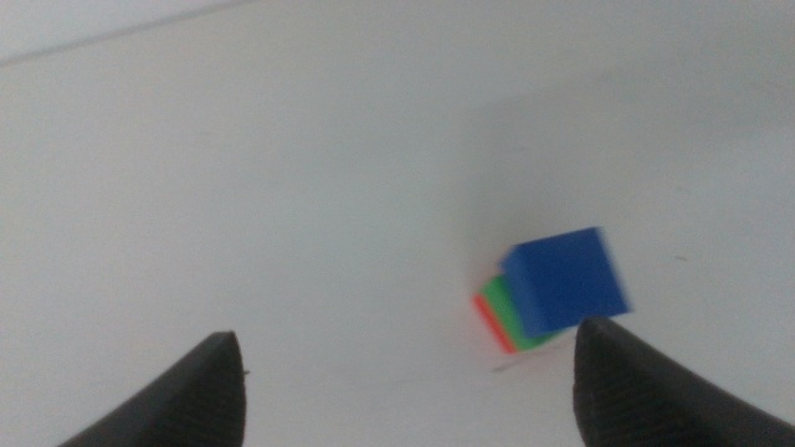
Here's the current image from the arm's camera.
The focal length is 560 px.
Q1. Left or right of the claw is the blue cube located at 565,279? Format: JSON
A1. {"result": "right"}

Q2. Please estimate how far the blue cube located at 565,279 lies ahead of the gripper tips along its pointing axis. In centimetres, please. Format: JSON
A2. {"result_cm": 18.5}

